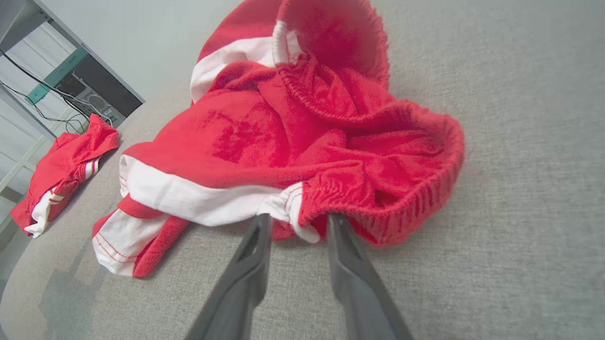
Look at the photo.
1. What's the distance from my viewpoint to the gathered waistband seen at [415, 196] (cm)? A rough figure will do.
Around 9cm.
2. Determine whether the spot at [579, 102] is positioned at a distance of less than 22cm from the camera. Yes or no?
yes
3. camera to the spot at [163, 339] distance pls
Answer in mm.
Roughly 164mm from the viewpoint.
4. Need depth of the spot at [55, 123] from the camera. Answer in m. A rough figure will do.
Its depth is about 1.44m.
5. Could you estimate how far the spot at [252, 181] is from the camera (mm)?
Its depth is about 137mm.
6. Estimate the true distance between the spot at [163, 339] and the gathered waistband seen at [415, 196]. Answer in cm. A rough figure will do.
My estimate is 17cm.
